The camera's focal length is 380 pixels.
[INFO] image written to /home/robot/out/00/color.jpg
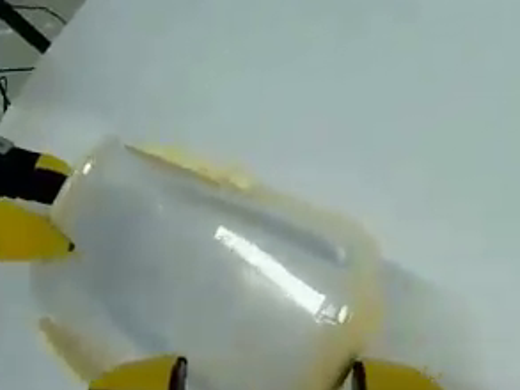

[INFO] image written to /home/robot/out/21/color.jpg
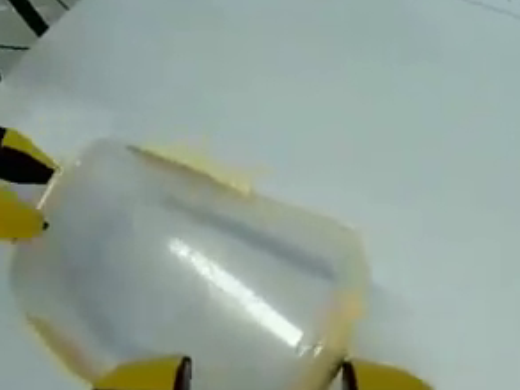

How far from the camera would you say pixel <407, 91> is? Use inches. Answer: 9.8
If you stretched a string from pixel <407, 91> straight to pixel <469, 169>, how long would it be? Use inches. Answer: 3.0
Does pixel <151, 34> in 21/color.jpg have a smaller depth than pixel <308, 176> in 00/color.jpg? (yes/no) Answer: no
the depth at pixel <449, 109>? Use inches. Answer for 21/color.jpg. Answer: 9.1
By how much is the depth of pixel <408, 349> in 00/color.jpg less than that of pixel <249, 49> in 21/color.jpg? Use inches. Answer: 6.0
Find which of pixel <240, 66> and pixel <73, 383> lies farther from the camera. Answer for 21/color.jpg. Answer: pixel <240, 66>
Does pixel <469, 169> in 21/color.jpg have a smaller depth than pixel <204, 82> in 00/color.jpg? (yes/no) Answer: yes
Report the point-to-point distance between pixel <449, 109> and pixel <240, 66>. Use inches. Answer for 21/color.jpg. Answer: 6.9
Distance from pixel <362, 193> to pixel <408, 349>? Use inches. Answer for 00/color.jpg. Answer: 3.6
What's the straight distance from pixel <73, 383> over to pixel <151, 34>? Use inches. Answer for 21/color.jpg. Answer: 14.0
